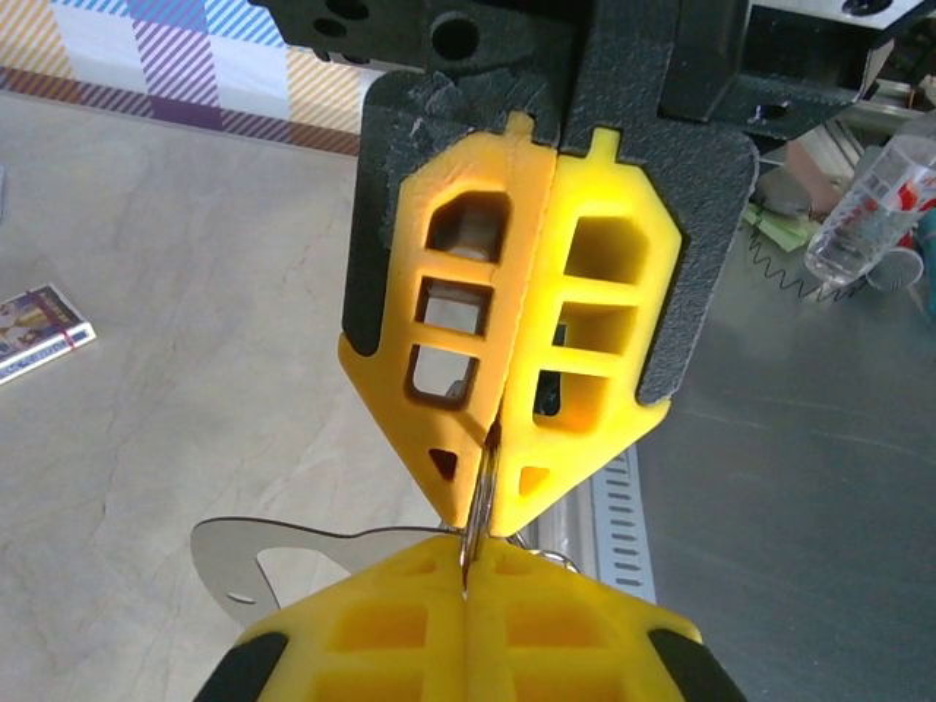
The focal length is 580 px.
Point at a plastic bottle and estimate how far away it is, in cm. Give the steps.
Pixel: (895, 190)
Opposite edges: (857, 177), (912, 226)
Size in the image = √((912 - 857)² + (226 - 177)²) = 74 px
Physical size ≈ 7.3 cm
Depth = focal length · physical size / size in the image = 580 · 7.3 / 74 = 57.2 cm
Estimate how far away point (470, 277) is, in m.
0.078
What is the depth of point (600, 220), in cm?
7.9
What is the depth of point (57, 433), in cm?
39.9
